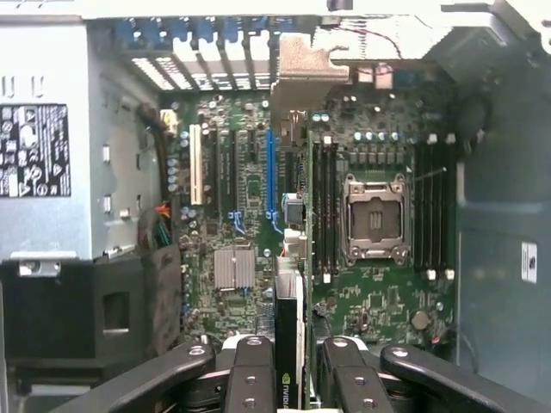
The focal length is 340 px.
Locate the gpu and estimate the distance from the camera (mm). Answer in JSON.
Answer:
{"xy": [288, 331], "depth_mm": 123}

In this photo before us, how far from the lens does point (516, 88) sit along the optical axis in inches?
10.96

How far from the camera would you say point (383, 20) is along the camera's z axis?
0.261 meters

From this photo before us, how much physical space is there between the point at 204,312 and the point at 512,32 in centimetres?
37.6

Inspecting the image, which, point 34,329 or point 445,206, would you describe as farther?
point 445,206

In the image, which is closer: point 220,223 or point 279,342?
point 279,342

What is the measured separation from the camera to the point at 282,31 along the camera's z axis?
25.6 centimetres

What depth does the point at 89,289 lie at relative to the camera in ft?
0.768

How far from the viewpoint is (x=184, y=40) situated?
0.261 meters

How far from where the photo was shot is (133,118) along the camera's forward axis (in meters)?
0.307

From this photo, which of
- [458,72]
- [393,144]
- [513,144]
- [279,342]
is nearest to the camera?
[279,342]

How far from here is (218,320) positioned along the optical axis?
15.03 inches

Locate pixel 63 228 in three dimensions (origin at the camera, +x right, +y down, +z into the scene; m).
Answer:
(-0.147, 0.013, 0.233)

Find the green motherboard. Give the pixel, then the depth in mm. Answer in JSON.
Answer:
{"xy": [250, 214], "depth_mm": 378}

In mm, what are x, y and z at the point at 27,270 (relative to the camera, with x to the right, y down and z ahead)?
(-172, 42, 234)

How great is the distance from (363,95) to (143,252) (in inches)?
10.95

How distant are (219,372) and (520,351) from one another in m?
0.295

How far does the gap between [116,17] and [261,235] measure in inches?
9.37

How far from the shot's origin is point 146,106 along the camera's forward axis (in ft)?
1.039
